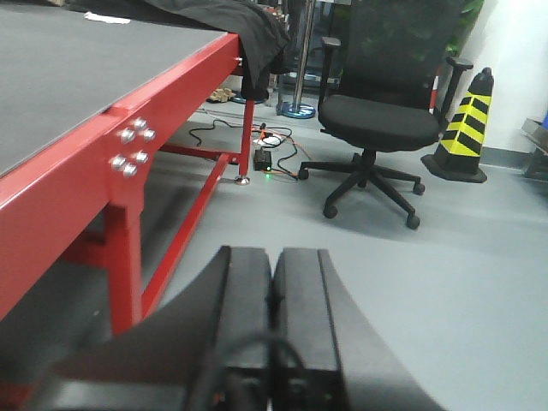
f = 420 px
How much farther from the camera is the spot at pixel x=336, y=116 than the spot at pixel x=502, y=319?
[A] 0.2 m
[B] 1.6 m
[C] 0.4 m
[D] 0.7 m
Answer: C
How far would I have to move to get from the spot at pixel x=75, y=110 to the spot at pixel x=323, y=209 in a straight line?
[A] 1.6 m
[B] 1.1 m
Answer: A
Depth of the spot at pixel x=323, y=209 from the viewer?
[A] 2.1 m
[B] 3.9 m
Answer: A
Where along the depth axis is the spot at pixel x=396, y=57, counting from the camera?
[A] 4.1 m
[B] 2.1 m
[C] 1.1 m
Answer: B
